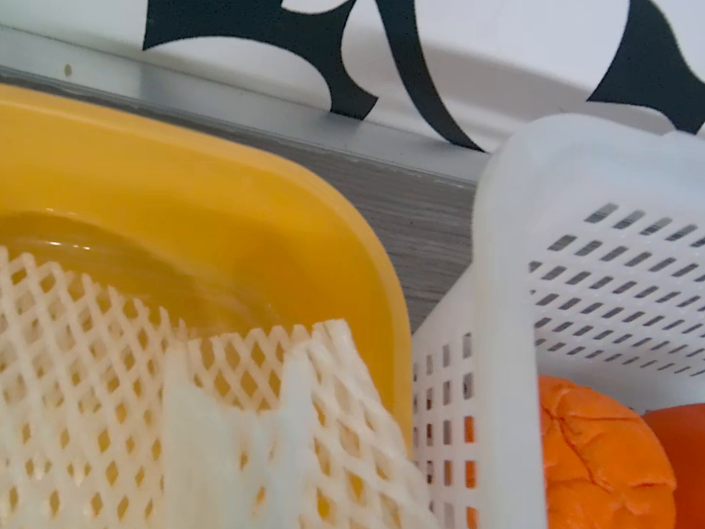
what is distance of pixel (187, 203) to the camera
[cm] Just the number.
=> 15.0
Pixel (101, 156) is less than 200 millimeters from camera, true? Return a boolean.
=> True
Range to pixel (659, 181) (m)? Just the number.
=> 0.153
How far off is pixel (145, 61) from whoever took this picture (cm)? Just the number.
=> 22.9
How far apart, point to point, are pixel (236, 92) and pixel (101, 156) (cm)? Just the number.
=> 12.6
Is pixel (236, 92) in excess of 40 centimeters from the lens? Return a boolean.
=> False
